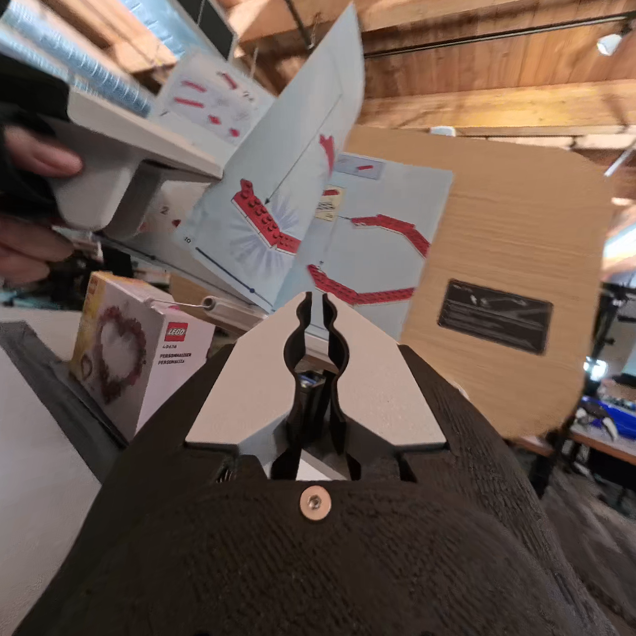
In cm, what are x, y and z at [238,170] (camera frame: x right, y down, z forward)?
(-4.5, -8.3, 15.0)

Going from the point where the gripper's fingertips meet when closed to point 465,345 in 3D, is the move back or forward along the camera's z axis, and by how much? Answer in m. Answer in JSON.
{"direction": "forward", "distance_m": 0.037}

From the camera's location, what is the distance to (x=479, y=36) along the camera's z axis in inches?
85.80

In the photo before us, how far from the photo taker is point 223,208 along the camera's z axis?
0.496 ft

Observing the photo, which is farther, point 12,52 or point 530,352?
point 12,52

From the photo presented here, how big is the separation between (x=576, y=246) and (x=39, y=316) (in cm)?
79.0

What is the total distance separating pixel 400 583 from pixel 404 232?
21.9 cm

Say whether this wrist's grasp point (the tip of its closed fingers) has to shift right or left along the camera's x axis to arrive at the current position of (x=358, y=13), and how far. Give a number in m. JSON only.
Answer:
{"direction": "right", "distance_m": 0.299}

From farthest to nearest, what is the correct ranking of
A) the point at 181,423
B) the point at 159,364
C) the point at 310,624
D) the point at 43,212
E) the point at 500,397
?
the point at 159,364
the point at 500,397
the point at 43,212
the point at 181,423
the point at 310,624

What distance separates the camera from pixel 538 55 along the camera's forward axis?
7.362 feet

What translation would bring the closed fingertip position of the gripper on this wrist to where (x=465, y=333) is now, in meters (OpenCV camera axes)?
(0.107, 0.024, 0.040)

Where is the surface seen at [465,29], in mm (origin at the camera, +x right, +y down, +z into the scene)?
(1231, -2403, 2226)

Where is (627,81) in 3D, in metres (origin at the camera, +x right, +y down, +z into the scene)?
(2.555, -1.948, 2.202)

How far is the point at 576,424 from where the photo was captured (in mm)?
1138

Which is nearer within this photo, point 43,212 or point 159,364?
point 43,212

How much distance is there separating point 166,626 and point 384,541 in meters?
0.034

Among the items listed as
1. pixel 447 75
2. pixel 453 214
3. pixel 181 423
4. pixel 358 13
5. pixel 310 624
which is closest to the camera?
pixel 310 624

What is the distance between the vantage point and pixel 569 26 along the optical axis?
6.303 ft

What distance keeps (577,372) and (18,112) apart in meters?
0.326

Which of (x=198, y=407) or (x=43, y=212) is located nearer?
(x=198, y=407)

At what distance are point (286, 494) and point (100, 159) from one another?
16.7cm

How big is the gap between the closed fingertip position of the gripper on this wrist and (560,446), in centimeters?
135.8

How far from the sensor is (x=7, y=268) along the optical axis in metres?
0.144

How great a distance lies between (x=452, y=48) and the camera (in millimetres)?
2406

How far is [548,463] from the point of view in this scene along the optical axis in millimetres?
1046

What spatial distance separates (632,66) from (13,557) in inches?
154.86

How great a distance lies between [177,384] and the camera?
28.7cm
